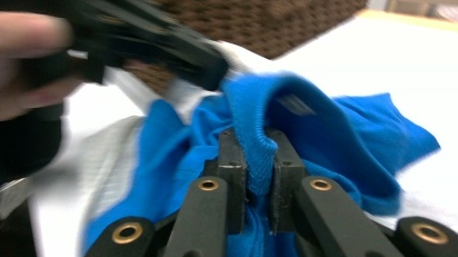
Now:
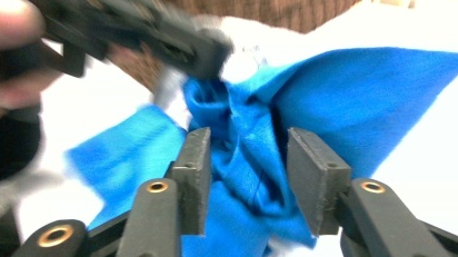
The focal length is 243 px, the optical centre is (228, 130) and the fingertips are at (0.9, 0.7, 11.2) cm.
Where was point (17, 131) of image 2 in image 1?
[43, 133]
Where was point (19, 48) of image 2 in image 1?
[46, 57]
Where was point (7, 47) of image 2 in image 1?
[36, 55]
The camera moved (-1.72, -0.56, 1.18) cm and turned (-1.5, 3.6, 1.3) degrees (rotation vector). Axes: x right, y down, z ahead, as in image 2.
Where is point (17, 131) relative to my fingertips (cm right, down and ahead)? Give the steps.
In image 1: (43, 133)
Lens distortion: small
Without the rotation = (43, 133) rotated by (1.5, -3.6, -1.3) degrees = (18, 131)
Disparity in x = 18 - 17 = 1 px, too small to triangulate
Depth ~ 16.8 cm
Right of the camera ~ -14.8 cm
Down from the camera ~ 0.1 cm
From the fingertips = (right, down, depth) - fingertips = (-14.8, 0.1, 16.8) - (0.9, 0.7, 11.2) = (-15.7, -0.6, 5.6) cm
Between the fingers? no
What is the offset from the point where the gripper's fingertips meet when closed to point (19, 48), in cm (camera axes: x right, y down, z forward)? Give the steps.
In image 1: (46, 57)
Lens distortion: small
Without the rotation = (46, 57) rotated by (1.5, -3.6, -1.3) degrees = (17, 51)
Disparity in y = 51 - 48 = 3 px, too small to triangulate
Depth ~ 12.7 cm
Right of the camera ~ -11.1 cm
Down from the camera ~ -4.4 cm
From the fingertips = (right, down, depth) - fingertips = (-11.1, -4.4, 12.7) - (0.9, 0.7, 11.2) = (-12.0, -5.1, 1.5) cm
Between the fingers? no
